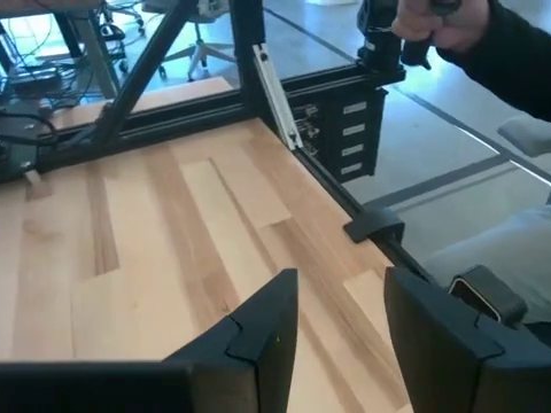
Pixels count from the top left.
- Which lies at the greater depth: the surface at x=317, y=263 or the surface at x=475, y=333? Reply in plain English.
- I'd go with the surface at x=317, y=263.
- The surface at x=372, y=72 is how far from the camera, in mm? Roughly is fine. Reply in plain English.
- Looks like 639 millimeters.
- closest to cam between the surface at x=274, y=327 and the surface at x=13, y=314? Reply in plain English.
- Should be the surface at x=274, y=327.
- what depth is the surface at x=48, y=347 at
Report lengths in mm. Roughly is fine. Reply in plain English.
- I'd estimate 311 millimeters.
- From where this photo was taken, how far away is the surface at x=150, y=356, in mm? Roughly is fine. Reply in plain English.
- 296 millimeters.
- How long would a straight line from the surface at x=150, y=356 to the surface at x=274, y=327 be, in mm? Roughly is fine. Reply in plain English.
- They're about 264 millimeters apart.
